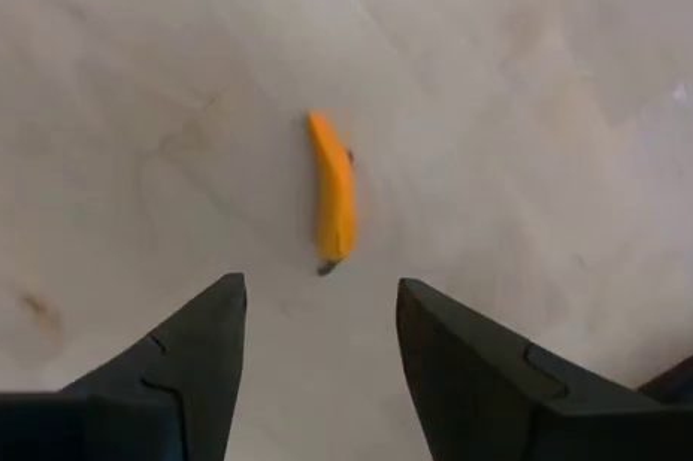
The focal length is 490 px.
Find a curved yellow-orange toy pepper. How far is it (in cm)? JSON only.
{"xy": [332, 155], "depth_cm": 16.5}
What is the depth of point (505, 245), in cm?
19.2
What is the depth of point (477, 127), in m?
0.171
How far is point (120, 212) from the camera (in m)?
0.172
